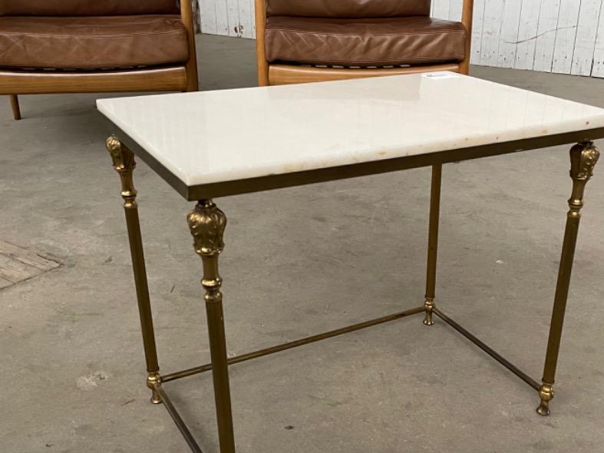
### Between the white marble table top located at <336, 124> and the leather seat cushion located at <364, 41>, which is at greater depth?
the leather seat cushion

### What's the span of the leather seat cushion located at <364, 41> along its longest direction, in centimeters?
53.3 cm

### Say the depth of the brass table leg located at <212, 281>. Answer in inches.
50.5 in

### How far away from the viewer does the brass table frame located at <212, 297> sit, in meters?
1.296 m

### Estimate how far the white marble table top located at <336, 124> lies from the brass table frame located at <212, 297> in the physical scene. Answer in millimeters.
316 mm

